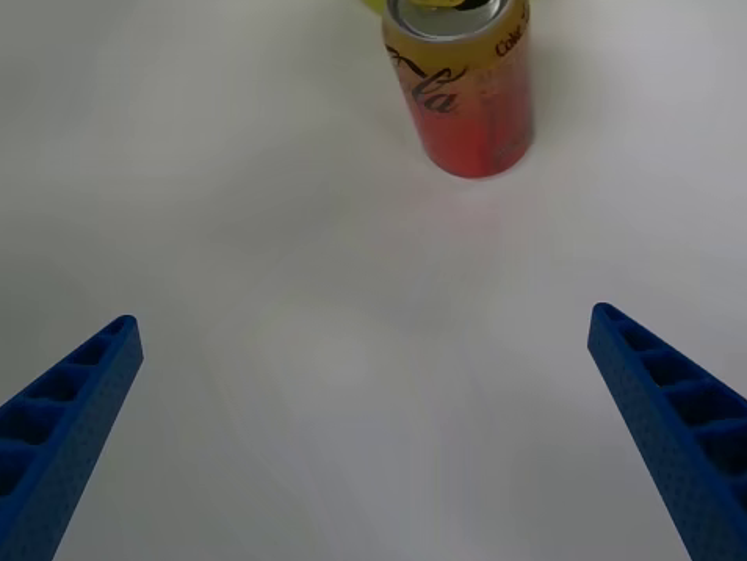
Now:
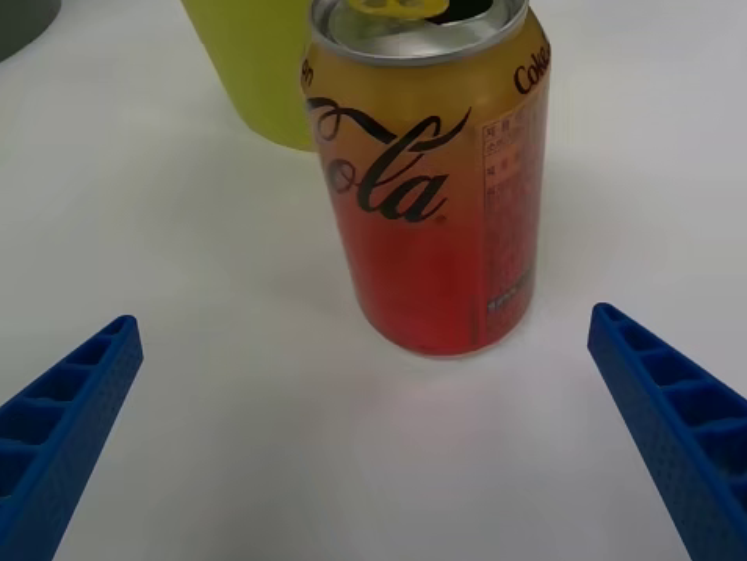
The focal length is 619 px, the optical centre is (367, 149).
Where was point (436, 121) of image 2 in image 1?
[448, 71]
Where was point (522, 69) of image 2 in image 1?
[501, 43]
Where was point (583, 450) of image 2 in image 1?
[536, 239]
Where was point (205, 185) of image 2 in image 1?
[328, 44]
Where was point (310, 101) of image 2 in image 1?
[385, 45]
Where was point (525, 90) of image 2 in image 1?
[503, 53]
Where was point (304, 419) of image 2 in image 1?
[383, 205]
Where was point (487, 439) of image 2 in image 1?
[484, 227]
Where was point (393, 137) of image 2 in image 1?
[426, 75]
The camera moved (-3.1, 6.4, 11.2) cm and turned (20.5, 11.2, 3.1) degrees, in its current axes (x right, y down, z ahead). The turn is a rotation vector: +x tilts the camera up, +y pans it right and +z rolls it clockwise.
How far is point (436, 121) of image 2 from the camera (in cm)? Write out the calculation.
In image 1: (448, 71)
Lens distortion: small
Without the rotation = (448, 71) rotated by (-20.5, -11.2, -3.1) degrees = (327, 295)
Parallax in y = 295 - 121 = 174 px
Pixels from centre = 295 - 149 = 146 px
Depth = (focal length * move down - pixels from centre * move ahead) / parallax = (619 * 6.4 - 146 * 11.2) / 174 = (3961.6 - 1635.2) / 174 = 2326.4 / 174 = 13.4 cm
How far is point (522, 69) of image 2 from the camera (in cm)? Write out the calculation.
In image 1: (501, 43)
Lens distortion: small
Without the rotation = (501, 43) rotated by (-20.5, -11.2, -3.1) degrees = (377, 264)
Parallax in y = 264 - 69 = 195 px
Pixels from centre = 264 - 149 = 115 px
Depth = (focal length * move down - pixels from centre * move ahead) / parallax = (619 * 6.4 - 115 * 11.2) / 195 = (3961.6 - 1288) / 195 = 2673.6 / 195 = 13.7 cm
